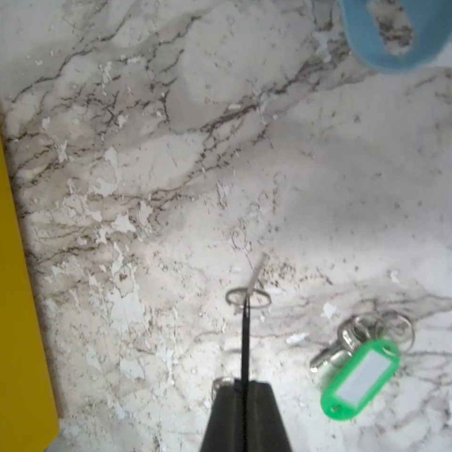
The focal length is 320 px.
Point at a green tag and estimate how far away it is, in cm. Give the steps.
Location: (361, 379)
Opposite edges: (328, 415), (392, 342)
Span in pixels = √((392 − 328)² + (415 − 342)²) = 97 px
Physical span ≈ 4.9 cm
Distance = focal length × physical span ÷ span in pixels = 320 × 4.9 ÷ 97 = 16.2 cm
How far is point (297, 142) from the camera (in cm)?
15.6
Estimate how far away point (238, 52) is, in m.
0.16
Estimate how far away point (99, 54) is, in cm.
17.4
